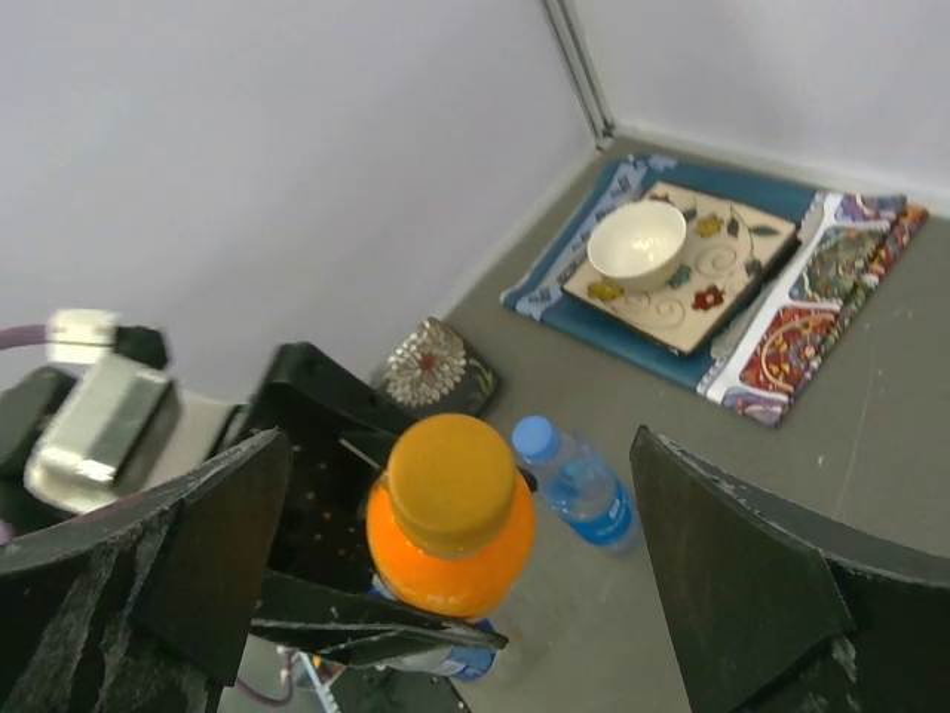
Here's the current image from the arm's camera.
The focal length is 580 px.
A gripper starting at the camera moves straight at a fixed speed. Which of the large bottle located at (579, 483) or the orange bottle located at (450, 513) takes less time to reach?
(1) the large bottle
(2) the orange bottle
=> 2
Imagine walking toward the camera from a point far beyond both objects along its line of sight. Which would you reach first, the large bottle located at (579, 483) or the orange bottle located at (450, 513)?
(1) the orange bottle
(2) the large bottle
=> 2
